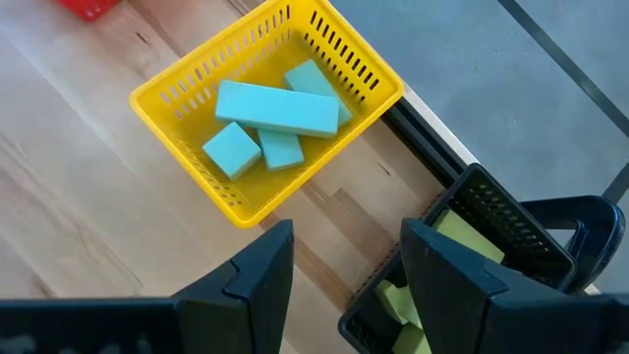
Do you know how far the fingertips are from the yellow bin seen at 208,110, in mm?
190
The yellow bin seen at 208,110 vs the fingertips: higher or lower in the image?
Higher
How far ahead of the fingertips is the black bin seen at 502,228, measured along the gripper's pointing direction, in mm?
134
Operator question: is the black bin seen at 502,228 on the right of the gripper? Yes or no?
Yes
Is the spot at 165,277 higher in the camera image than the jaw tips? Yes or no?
No
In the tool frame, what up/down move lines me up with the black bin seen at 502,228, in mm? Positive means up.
-74
